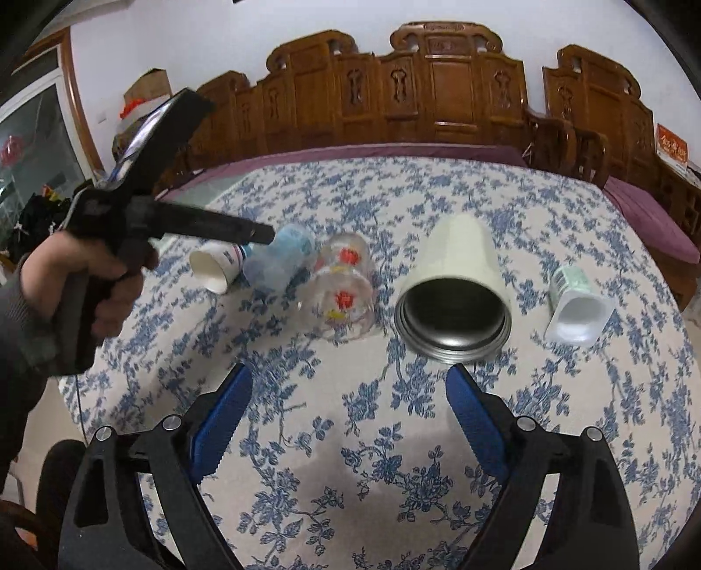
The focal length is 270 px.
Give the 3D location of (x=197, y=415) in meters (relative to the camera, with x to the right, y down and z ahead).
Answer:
(-0.052, 0.041, 0.076)

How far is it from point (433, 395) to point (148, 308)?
1.399 feet

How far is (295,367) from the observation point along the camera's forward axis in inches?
9.48

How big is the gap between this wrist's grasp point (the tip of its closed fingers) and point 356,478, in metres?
0.101

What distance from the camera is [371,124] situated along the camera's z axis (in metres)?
1.117

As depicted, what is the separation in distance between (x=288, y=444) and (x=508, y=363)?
198mm

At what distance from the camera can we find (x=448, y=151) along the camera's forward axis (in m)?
0.929

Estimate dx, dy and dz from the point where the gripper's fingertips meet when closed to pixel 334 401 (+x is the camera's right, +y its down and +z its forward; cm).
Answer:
(-1.3, 5.1, 8.2)

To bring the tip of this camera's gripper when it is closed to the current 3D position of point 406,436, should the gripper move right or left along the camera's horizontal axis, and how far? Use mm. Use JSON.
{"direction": "right", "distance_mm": 42}

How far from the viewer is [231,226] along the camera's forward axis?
165 mm

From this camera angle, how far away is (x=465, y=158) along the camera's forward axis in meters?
0.860

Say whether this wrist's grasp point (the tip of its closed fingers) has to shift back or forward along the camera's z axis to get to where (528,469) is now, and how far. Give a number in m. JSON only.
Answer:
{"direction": "back", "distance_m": 0.079}

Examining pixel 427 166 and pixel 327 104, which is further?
pixel 327 104

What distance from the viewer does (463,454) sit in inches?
6.28

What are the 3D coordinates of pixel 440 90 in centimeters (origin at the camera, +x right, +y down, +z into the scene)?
(41.5, -92.7, 91.2)

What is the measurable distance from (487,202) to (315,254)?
0.302 m

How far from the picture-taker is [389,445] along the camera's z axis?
6.98 inches

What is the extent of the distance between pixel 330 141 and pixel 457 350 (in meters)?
1.333

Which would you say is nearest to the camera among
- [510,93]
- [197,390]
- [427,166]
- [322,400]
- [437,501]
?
[437,501]

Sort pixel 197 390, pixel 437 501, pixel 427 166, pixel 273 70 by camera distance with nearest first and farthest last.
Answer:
pixel 437 501
pixel 197 390
pixel 427 166
pixel 273 70

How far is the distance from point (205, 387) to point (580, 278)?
0.390 metres

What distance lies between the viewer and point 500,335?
182mm

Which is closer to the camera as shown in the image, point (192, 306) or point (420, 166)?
point (192, 306)

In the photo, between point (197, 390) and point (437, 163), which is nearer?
point (197, 390)

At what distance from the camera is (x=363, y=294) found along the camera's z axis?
0.747ft

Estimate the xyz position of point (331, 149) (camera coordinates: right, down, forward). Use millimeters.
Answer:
(-85, -702, 1164)

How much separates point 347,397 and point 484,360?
0.123 meters
